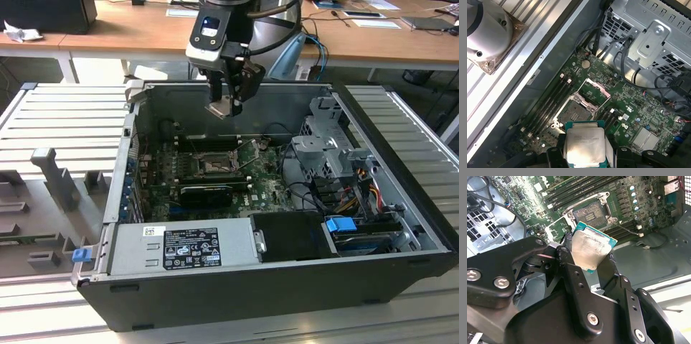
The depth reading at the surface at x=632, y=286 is 23.0 cm.
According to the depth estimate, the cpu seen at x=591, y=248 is 14.4 cm from the camera.
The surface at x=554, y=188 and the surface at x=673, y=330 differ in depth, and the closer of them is the surface at x=673, y=330.
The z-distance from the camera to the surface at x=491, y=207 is 27.3 cm.
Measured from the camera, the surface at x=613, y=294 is 10.8 cm away.
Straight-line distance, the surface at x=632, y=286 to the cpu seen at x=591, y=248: 12.8 cm.
